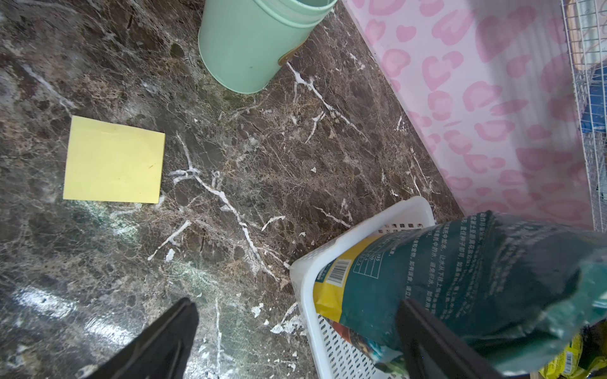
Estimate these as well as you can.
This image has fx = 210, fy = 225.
Give me the side offset to the mint-green cup @ (x=251, y=33), measured from the fingertips.
left: 0.042 m
The white basket @ (x=340, y=361) closer than 0.19 m to the fingertips?
no
Self-check: in my camera frame, up or down to aim at the mint-green cup @ (x=251, y=33)?
up
